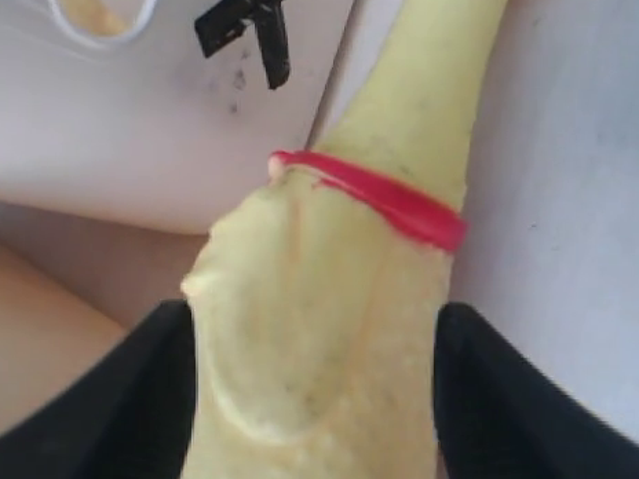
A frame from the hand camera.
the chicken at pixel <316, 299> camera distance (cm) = 15
